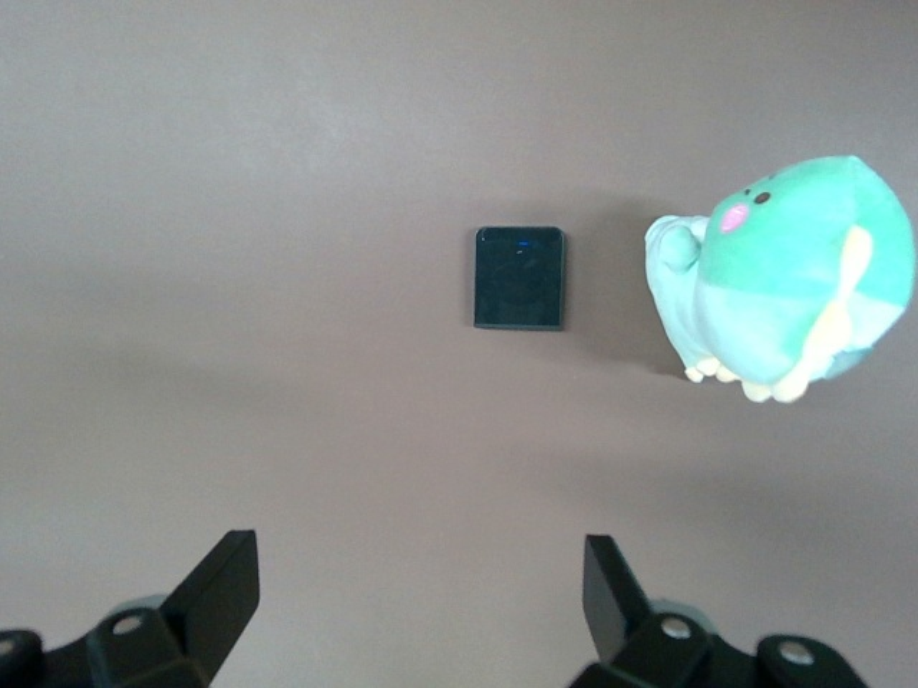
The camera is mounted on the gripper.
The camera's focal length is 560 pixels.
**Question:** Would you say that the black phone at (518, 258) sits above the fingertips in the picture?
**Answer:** yes

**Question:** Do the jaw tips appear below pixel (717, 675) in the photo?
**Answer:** no

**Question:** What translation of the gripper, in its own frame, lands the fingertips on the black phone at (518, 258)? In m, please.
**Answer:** right 0.059 m, up 0.097 m and forward 0.299 m

